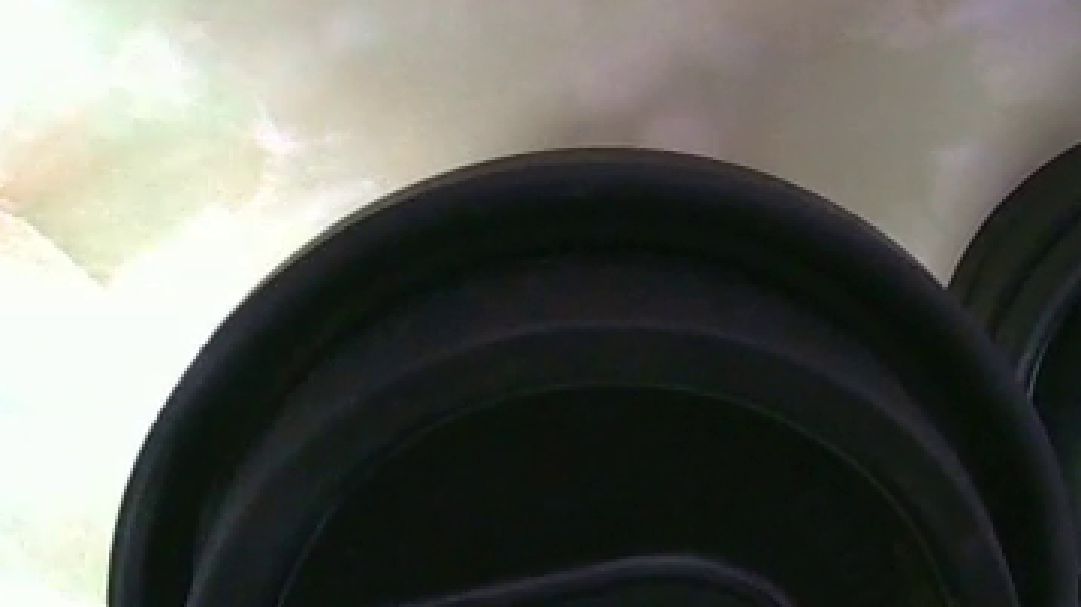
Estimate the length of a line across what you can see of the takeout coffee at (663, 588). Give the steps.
Actual span: about 8.3 cm
Opposite edges: (113, 588), (1046, 588)
Span in the image = 1046 - 113 = 933 px
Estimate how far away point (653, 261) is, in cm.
9.7
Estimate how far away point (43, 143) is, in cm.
20.3
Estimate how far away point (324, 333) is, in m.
0.099
